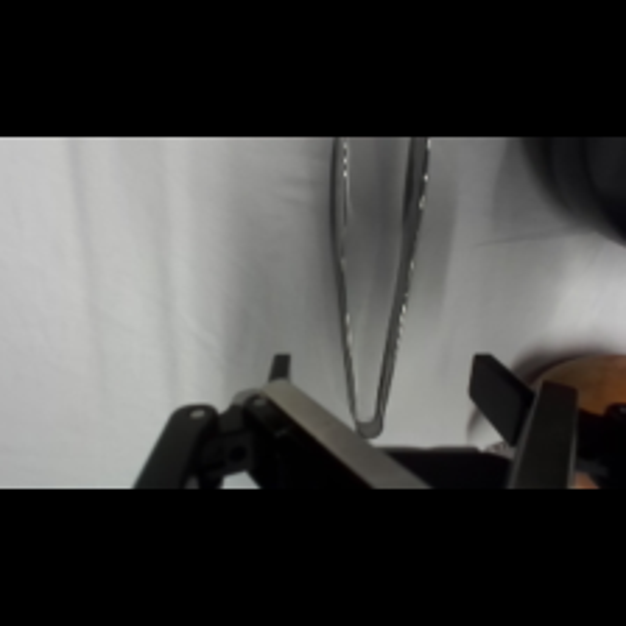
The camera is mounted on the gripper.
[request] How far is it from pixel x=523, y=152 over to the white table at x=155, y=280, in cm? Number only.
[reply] 27
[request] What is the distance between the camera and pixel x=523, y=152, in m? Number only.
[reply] 0.23
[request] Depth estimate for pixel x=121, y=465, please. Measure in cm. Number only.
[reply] 29
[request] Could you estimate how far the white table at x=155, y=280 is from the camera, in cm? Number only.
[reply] 25
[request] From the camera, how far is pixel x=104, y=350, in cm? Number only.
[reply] 27
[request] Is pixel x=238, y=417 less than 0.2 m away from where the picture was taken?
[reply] yep
